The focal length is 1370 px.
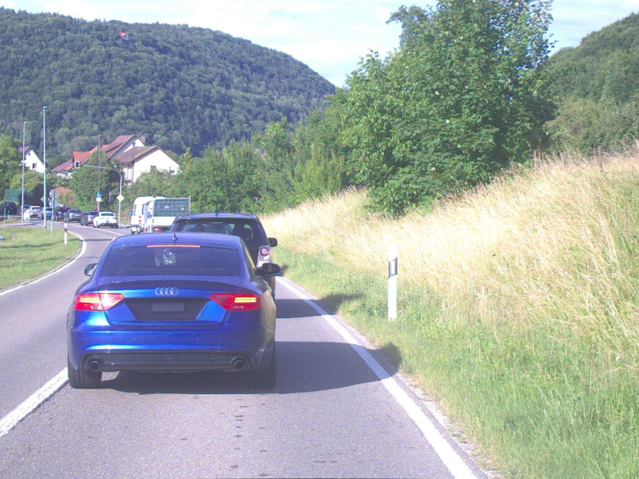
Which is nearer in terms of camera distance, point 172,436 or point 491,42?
point 172,436

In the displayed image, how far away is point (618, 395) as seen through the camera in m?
9.83

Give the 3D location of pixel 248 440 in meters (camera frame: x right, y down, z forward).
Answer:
(-0.49, 1.37, 9.41)

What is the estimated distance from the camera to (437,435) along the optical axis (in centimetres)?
979

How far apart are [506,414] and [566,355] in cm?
306

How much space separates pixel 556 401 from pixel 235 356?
8.65 ft

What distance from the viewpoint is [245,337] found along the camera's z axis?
11.1m

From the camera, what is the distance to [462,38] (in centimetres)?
4111

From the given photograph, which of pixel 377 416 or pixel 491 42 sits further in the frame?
pixel 491 42

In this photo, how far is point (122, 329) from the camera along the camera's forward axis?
1110 cm

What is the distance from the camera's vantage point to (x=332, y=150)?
2788 inches

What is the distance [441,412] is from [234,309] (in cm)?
188

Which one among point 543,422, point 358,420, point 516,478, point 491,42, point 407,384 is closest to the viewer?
point 516,478

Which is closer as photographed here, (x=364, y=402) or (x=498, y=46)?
(x=364, y=402)

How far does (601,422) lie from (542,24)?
33017 mm

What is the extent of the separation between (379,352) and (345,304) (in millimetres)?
7380

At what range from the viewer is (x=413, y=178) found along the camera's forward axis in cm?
4798

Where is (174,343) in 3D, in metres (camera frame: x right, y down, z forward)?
(-1.17, 0.83, 10.99)

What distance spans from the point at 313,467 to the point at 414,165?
1630 inches

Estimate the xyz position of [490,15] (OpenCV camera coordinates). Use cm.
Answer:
(490, -638, 3926)

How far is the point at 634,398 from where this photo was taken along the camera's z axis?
374 inches

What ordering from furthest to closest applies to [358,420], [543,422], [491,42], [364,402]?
[491,42] → [364,402] → [358,420] → [543,422]

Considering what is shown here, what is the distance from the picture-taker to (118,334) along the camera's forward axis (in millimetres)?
11102
